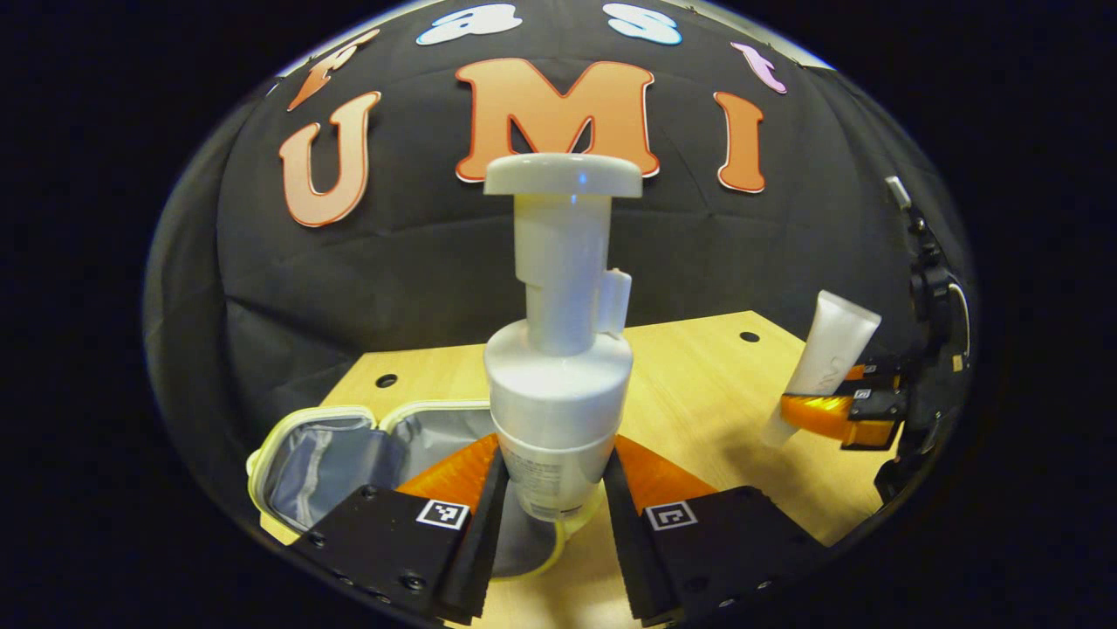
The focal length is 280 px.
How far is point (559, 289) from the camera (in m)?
0.072
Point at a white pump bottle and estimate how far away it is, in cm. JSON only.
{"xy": [556, 355], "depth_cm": 8.1}
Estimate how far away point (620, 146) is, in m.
0.398
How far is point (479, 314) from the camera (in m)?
0.588
